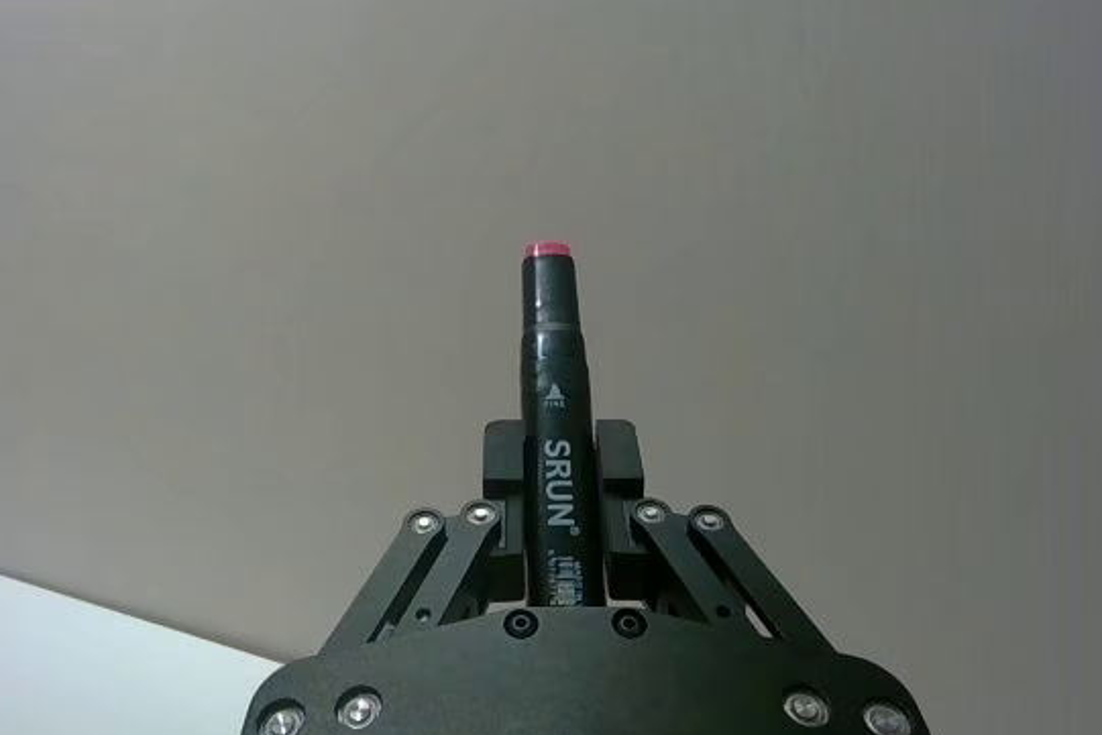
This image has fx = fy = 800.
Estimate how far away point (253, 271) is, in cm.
42.9
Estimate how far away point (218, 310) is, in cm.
44.3
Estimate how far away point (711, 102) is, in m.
0.311
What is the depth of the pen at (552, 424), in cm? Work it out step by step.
Real size ≈ 1.4 cm
Endpoints: (523, 426), (591, 423)
Size in the image = √((591 − 523)² + (426 − 423)²) = 68 px
Distance from the camera = focal length × real size / size in the image = 800 × 1.4 / 68 = 16.5 cm
